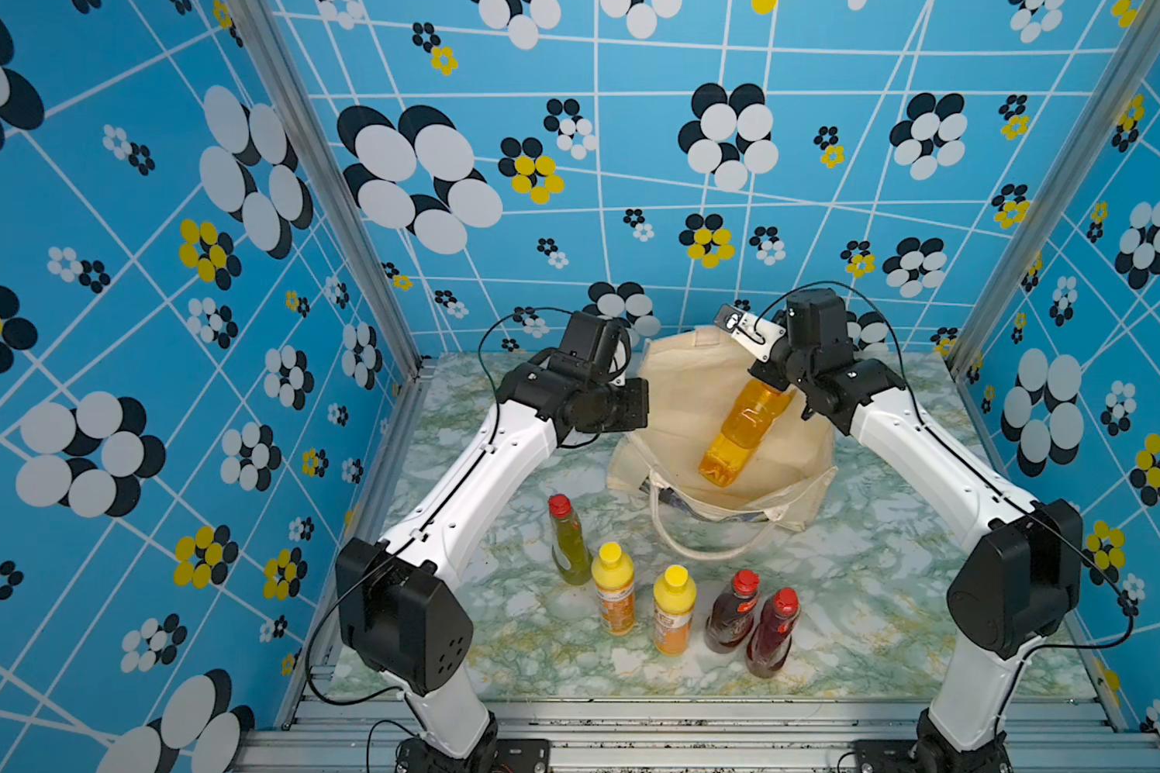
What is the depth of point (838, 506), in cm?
101.0
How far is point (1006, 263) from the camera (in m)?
1.050
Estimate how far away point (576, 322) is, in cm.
62.1
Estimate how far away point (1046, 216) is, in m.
0.958
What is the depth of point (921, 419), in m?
0.573
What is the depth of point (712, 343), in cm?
87.3
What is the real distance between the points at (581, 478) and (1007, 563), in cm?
72.2
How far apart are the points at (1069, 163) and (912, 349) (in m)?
0.433
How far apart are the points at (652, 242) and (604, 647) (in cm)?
69.8
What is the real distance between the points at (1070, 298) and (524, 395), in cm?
91.9
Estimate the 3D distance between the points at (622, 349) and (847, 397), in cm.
25.3
